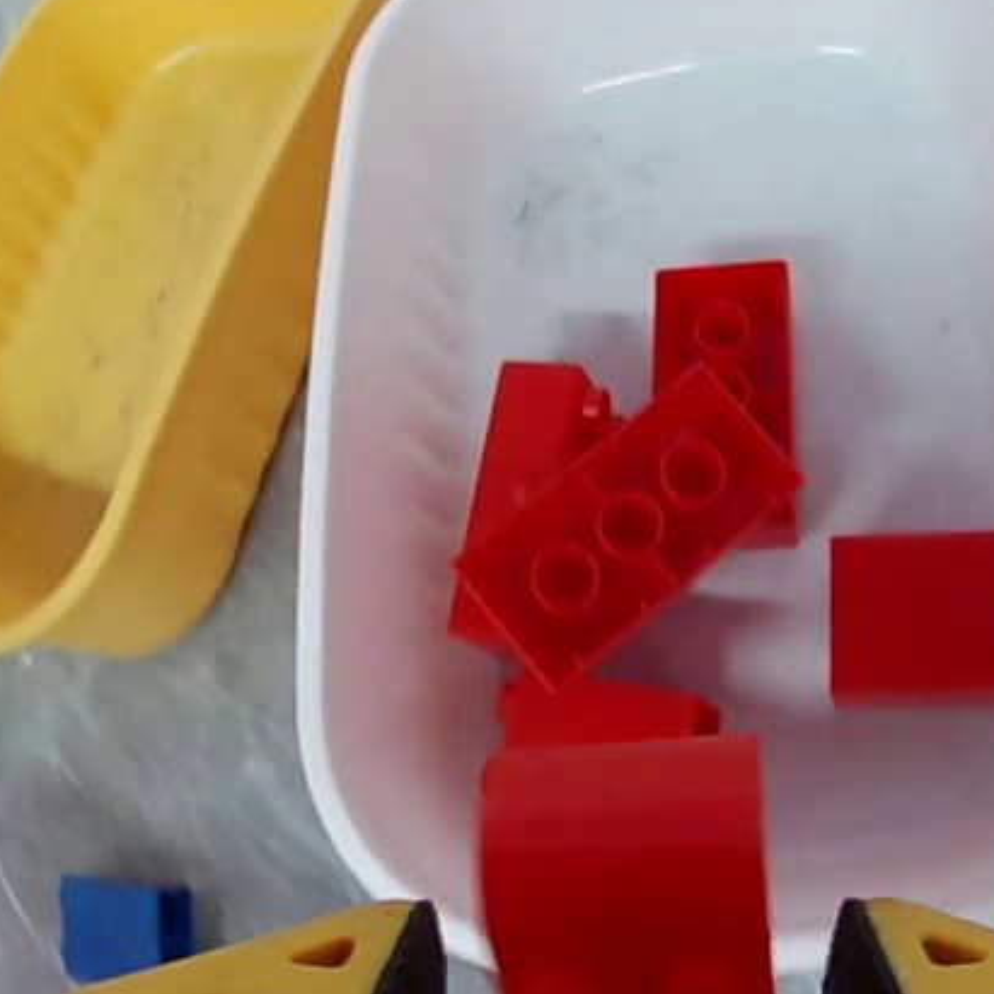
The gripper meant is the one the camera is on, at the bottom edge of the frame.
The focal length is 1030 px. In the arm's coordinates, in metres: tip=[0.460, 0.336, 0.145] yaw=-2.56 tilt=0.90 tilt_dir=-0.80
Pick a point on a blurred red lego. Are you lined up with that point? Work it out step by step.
Blurred red lego: at (630, 932)
Going straight down, the gripper lands at: (650, 944)
Offset right in the picture ≈ -0.003 m
Offset up in the picture ≈ 0.002 m
Picture right, in the arm's axes = (cos(yaw), sin(yaw)) = (cos(-2.56), sin(-2.56)) = (-0.836, -0.549)
Picture up, in the arm's axes = (-sin(yaw), cos(yaw)) = (0.549, -0.836)
Move = offset right * picture right + offset up * picture up = -0.003 * (-0.836, -0.549) + 0.002 * (0.549, -0.836) = (0.004, 0.000) m
Goal = tip + move = (0.460, 0.336) + (0.004, 0.000) = (0.464, 0.336) m
Length of the move = sqrt(0.004^2 + 0.000^2) = 0.004 m
Lined up (within 0.02 m)? 0.004 < 0.02, so yes
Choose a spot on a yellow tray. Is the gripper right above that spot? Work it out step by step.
Yellow tray: at (119, 255)
Going straight down, the gripper lands at: (650, 944)
Offset right in the picture ≈ -0.215 m
Offset up in the picture ≈ 0.196 m
Picture right, in the arm's axes = (cos(yaw), sin(yaw)) = (cos(-2.56), sin(-2.56)) = (-0.836, -0.549)
Picture up, in the arm's axes = (-sin(yaw), cos(yaw)) = (0.549, -0.836)
Move = offset right * picture right + offset up * picture up = -0.215 * (-0.836, -0.549) + 0.196 * (0.549, -0.836) = (0.287, -0.046) m
Goal = tip + move = (0.460, 0.336) + (0.287, -0.046) = (0.747, 0.290) m
Length of the move = sqrt(0.287^2 + (-0.046)^2) = 0.291 m
Lined up (within 0.02 m)? 0.291 >= 0.02, so no
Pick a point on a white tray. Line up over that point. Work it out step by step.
White tray: at (363, 422)
Going straight down, the gripper lands at: (650, 944)
Offset right in the picture ≈ -0.077 m
Offset up in the picture ≈ 0.096 m
Picture right, in the arm's axes = (cos(yaw), sin(yaw)) = (cos(-2.56), sin(-2.56)) = (-0.836, -0.549)
Picture up, in the arm's axes = (-sin(yaw), cos(yaw)) = (0.549, -0.836)
Move = offset right * picture right + offset up * picture up = -0.077 * (-0.836, -0.549) + 0.096 * (0.549, -0.836) = (0.117, -0.038) m
Goal = tip + move = (0.460, 0.336) + (0.117, -0.038) = (0.577, 0.298) m
Length of the move = sqrt(0.117^2 + (-0.038)^2) = 0.123 m
Lined up to begin with (within 0.02 m)? 0.123 >= 0.02, so no
